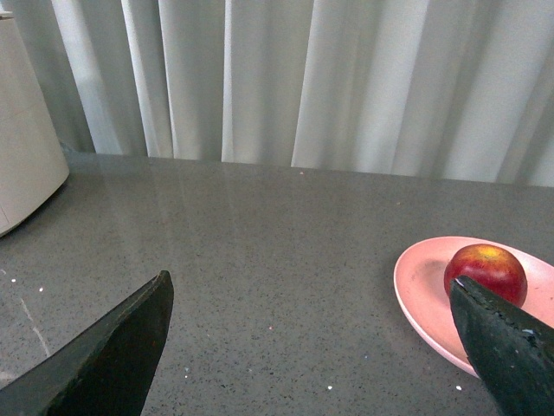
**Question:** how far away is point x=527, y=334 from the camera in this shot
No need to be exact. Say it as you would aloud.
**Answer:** seven centimetres

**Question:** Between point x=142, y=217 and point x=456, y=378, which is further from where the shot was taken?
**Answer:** point x=142, y=217

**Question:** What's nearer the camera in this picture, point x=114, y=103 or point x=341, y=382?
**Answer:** point x=341, y=382

